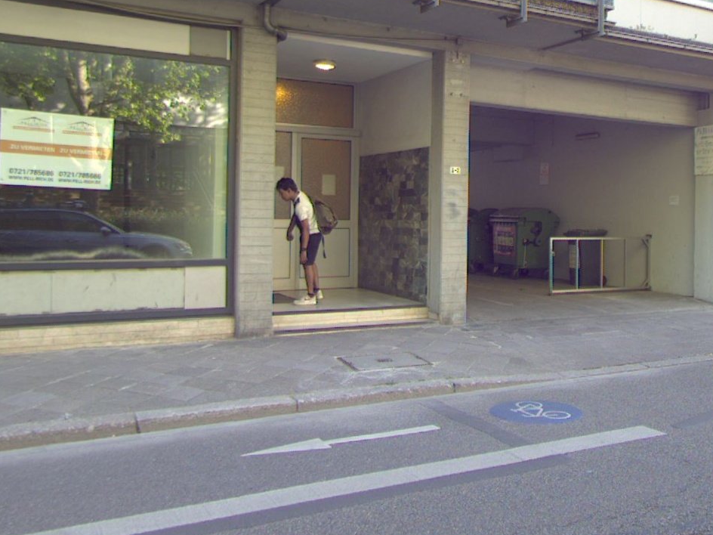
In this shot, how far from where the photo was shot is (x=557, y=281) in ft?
45.0

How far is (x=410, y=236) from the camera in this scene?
32.5 feet

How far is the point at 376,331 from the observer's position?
8.58m

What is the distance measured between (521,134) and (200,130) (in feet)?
29.1

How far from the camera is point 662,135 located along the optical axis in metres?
12.7

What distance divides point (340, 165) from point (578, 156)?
568 cm

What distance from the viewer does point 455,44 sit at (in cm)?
928

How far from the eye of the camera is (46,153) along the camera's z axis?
7.66 m

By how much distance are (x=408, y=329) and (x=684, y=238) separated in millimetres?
6351

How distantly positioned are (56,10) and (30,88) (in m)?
6.78

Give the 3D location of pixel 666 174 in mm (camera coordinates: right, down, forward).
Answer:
(5494, -1573, 12601)

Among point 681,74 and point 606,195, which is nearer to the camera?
point 681,74

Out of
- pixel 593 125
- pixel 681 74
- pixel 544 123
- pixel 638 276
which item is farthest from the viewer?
pixel 544 123

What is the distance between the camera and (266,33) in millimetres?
8305

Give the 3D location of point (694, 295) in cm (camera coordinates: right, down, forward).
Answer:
(554, 45, 1175)

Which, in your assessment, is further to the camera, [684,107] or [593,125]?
[593,125]

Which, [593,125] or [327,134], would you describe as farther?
[593,125]

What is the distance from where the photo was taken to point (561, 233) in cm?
1535

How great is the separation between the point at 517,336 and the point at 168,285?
394cm

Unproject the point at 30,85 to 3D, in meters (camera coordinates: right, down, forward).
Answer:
(-5.55, -3.03, 13.31)

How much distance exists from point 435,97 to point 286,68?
272 cm

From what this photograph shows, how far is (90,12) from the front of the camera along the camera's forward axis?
7674mm

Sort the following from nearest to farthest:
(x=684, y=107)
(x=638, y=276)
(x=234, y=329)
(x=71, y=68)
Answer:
(x=234, y=329), (x=71, y=68), (x=684, y=107), (x=638, y=276)
